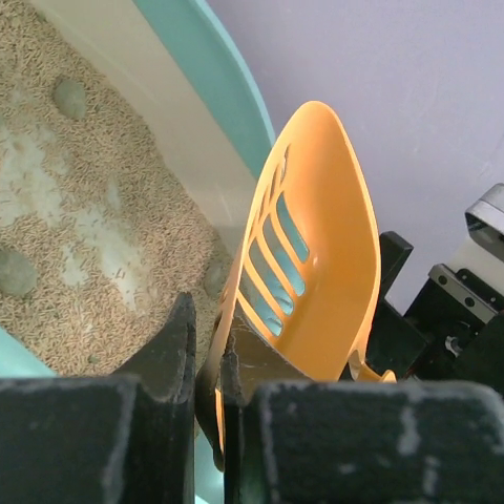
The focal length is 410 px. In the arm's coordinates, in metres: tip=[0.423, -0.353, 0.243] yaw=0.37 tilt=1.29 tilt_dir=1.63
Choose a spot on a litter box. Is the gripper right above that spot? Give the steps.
Litter box: at (224, 84)
Spot straight below the gripper: (3, 336)
Offset right in the image ≈ 0.109 m
Offset up in the image ≈ 0.207 m
Image right, in the arm's axes = (cos(yaw), sin(yaw)) = (cos(0.37), sin(0.37)) = (0.932, 0.362)
Image up, in the arm's axes = (-sin(yaw), cos(yaw)) = (-0.362, 0.932)
Move = offset right × image right + offset up × image up = 0.109 × (0.932, 0.362) + 0.207 × (-0.362, 0.932) = (0.027, 0.232) m
New position = tip + move = (0.423, -0.353) + (0.027, 0.232) = (0.450, -0.121) m
Length of the move = √(0.027² + 0.232²) = 0.234 m
Lined up (within 0.02 m)? 0.234 ≥ 0.02, so no
